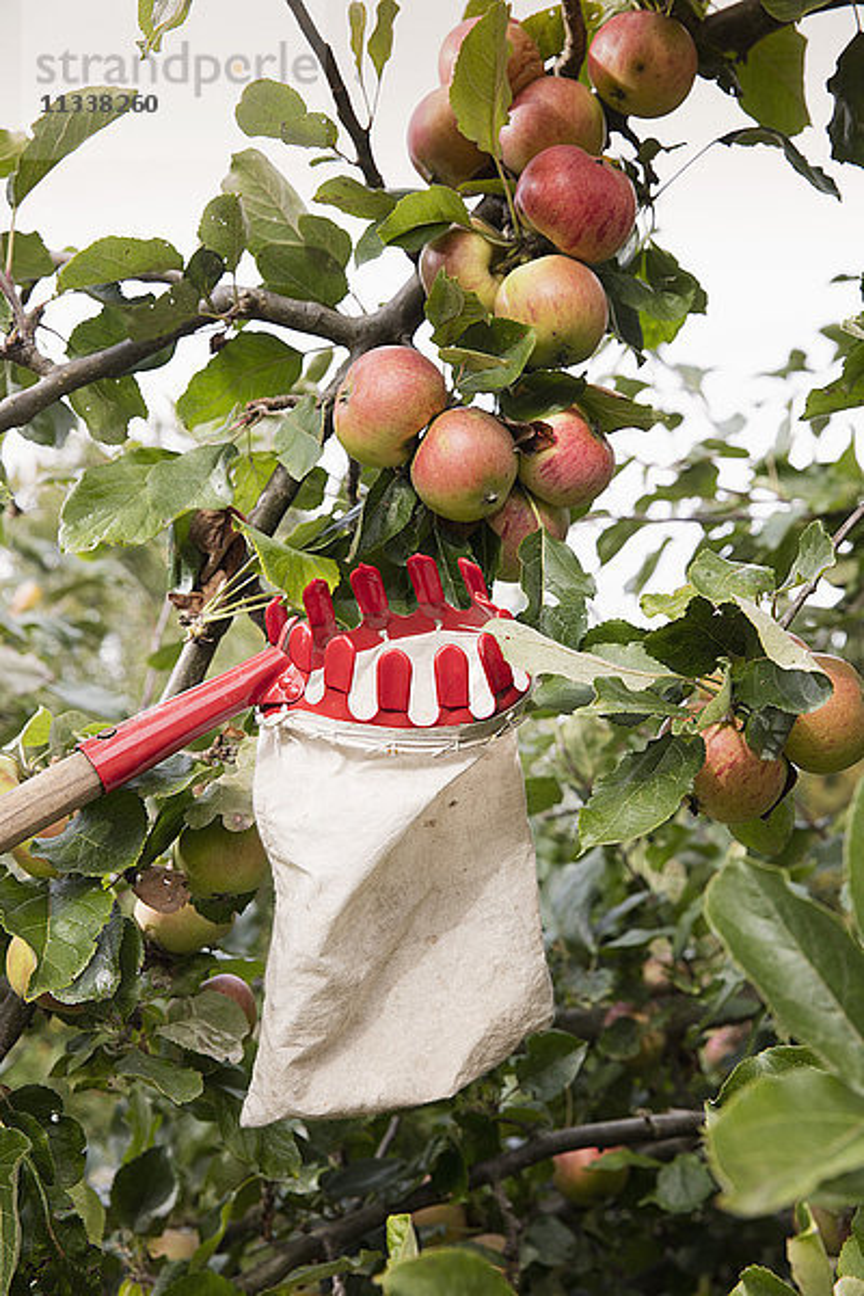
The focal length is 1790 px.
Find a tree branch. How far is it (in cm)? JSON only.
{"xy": [478, 1176], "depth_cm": 133.1}
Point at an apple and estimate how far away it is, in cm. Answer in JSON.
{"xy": [387, 405], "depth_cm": 100.2}
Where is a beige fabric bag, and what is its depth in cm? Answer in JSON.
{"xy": [394, 916], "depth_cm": 95.4}
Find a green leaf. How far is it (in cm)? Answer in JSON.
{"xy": [143, 495], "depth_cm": 104.7}
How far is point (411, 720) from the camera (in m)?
0.93
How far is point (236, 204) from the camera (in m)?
1.04
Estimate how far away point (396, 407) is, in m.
1.00
